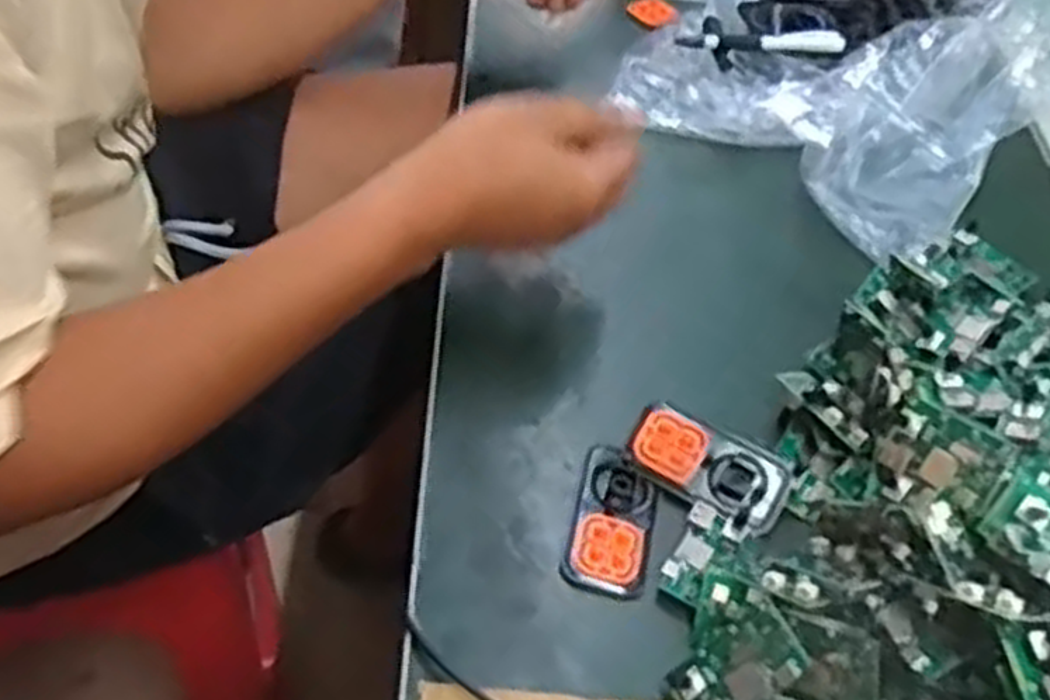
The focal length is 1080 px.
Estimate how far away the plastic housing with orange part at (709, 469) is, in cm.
51.3
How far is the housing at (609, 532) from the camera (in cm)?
50.4
